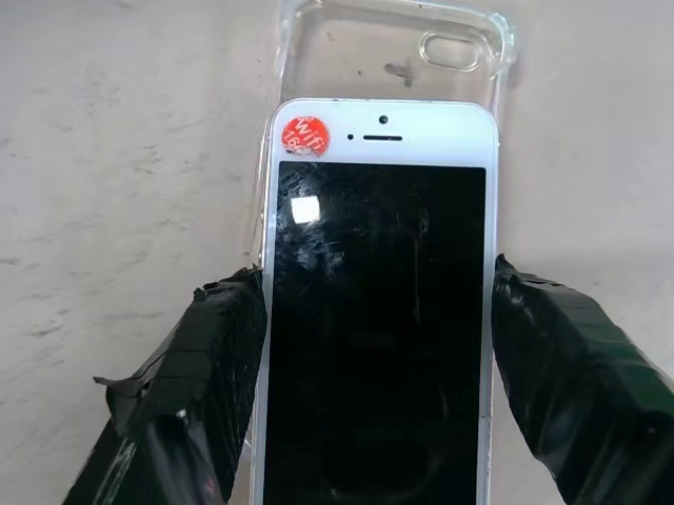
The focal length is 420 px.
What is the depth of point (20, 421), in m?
0.105
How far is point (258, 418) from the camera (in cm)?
9.5
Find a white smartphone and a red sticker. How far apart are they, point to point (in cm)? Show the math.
White smartphone: at (373, 402), depth: about 9.4 cm
Red sticker: at (305, 134), depth: about 9.8 cm
Offset across the image: about 6.3 cm
Depth offset = 9.8 - 9.4 = 0.4 cm
Total distance = sqrt(offset across the image^2 + depth offset^2) = sqrt(6.3^2 + 0.4^2) = 6.3 cm
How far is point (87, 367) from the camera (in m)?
0.106
